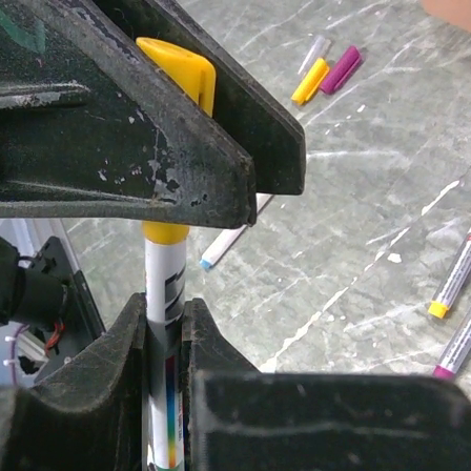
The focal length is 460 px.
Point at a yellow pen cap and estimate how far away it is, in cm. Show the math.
Pixel: (321, 68)
Endpoints: (297, 103), (325, 61)
Size in pixels = sqrt((325 - 297)^2 + (103 - 61)^2) = 50 px
Real size ≈ 4.1 cm
Depth = focal length * real size / size in pixels = 460 * 4.1 / 50 = 37.7 cm
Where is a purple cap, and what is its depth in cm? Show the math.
Pixel: (351, 58)
Endpoints: (325, 93), (358, 50)
Size in pixels = sqrt((358 - 325)^2 + (93 - 50)^2) = 54 px
Real size ≈ 4.2 cm
Depth = focal length * real size / size in pixels = 460 * 4.2 / 54 = 35.8 cm
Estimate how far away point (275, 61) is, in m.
0.44
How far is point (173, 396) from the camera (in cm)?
12.7
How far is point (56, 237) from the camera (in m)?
0.61
